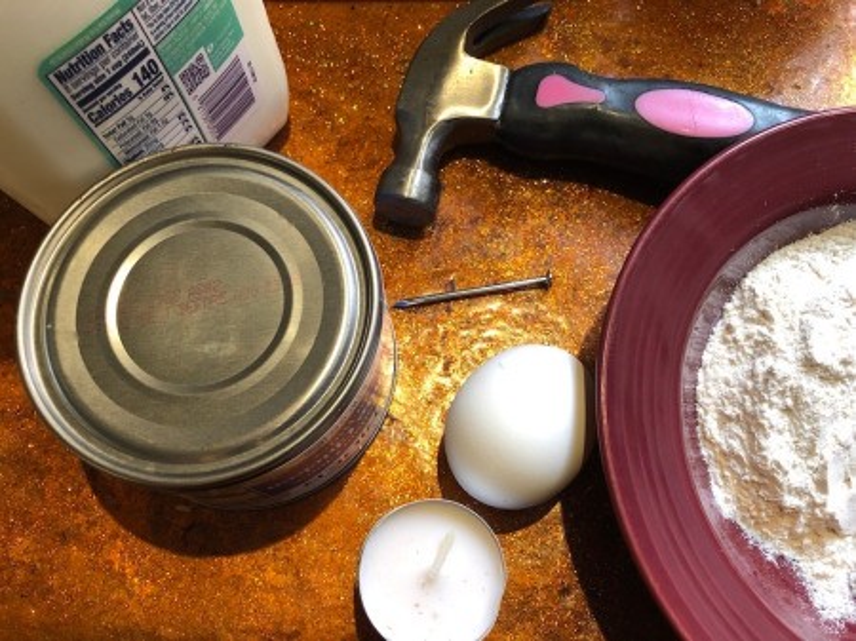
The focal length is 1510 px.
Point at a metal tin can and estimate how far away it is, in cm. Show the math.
Pixel: (212, 328)
Edge pixels: (37, 255), (387, 404)
Span in pixels = sqrt((387 - 37)^2 + (404 - 255)^2) = 380 px
Actual span ≈ 8.7 cm
Distance = focal length * actual span / span in pixels = 1510 * 8.7 / 380 = 34.6 cm
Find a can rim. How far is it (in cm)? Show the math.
Pixel: (227, 466)
Edge pixels: (21, 371), (379, 284)
Span in pixels = sqrt((379 - 21)^2 + (371 - 284)^2) = 368 px
Actual span ≈ 8.3 cm
Distance = focal length * actual span / span in pixels = 1510 * 8.3 / 368 = 34.1 cm
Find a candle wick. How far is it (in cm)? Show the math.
Pixel: (440, 556)
Edge pixels: (428, 581), (451, 533)
Span in pixels = sqrt((451 - 428)^2 + (581 - 533)^2) = 53 px
Actual span ≈ 1.3 cm
Distance = focal length * actual span / span in pixels = 1510 * 1.3 / 53 = 37.0 cm
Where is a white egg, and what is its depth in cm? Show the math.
Pixel: (520, 427)
Edge pixels: (484, 503), (558, 349)
Span in pixels = sqrt((558 - 484)^2 + (503 - 349)^2) = 171 px
Actual span ≈ 4.1 cm
Distance = focal length * actual span / span in pixels = 1510 * 4.1 / 171 = 36.2 cm
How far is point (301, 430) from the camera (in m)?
0.334
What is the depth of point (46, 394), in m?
0.339
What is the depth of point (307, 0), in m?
0.430
